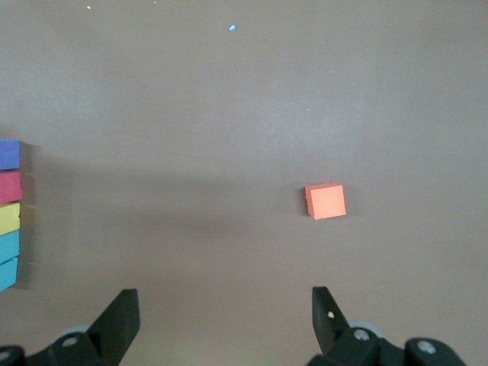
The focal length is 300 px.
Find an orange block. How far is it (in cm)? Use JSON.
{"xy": [325, 202], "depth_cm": 56.4}
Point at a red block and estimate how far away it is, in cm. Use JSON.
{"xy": [11, 192], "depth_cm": 60.8}
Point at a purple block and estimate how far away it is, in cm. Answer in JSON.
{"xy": [9, 146], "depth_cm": 59.6}
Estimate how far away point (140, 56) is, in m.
0.592
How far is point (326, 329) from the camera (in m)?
0.124
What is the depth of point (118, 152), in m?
0.620
